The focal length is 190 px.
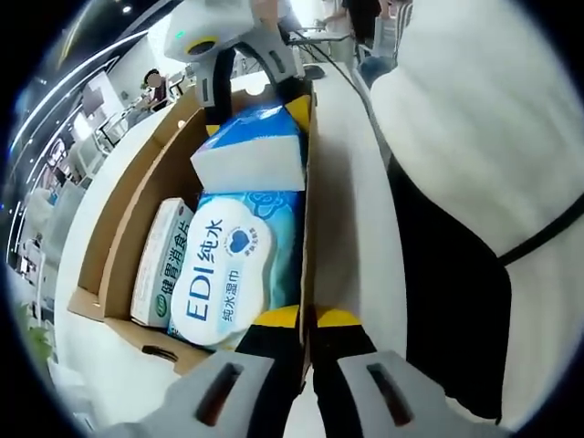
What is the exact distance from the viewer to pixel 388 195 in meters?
0.202

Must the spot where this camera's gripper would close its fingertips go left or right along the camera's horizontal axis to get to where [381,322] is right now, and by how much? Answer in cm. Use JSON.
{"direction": "right", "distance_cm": 7.1}

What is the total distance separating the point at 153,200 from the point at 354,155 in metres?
0.243

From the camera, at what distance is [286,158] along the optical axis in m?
0.140

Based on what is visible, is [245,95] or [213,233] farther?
[245,95]

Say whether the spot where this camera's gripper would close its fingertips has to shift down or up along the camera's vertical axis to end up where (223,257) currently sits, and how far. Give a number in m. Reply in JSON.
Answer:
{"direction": "up", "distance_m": 0.026}

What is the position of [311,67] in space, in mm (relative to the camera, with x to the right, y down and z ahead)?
(26, -428, 405)

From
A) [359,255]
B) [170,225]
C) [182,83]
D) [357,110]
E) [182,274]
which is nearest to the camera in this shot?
[182,274]

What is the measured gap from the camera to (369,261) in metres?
0.170

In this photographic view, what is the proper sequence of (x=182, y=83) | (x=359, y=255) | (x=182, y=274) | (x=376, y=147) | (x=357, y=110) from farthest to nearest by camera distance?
(x=182, y=83)
(x=357, y=110)
(x=376, y=147)
(x=359, y=255)
(x=182, y=274)

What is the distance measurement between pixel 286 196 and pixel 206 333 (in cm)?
11.8

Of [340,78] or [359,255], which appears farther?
[340,78]

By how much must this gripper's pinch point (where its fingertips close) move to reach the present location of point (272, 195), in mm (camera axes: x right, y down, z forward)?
(-22, -72, 31)

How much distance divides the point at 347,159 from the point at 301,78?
12.3 cm

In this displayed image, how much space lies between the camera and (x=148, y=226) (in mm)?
140

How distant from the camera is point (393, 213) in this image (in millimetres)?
190

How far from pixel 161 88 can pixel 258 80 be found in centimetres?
269.0

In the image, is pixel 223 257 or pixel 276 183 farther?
pixel 276 183

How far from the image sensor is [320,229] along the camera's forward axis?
0.636ft

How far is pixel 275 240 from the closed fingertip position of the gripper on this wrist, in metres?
0.042

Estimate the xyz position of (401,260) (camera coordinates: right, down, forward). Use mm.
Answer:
(95, 36, 165)

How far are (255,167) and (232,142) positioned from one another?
0.029m

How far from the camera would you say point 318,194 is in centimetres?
21.6

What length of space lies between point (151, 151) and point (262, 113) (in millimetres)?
263

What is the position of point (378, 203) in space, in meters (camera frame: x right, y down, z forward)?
(0.083, -0.021, 0.199)

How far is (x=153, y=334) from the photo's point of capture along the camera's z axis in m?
0.094

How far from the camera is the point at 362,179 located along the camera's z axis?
218 millimetres
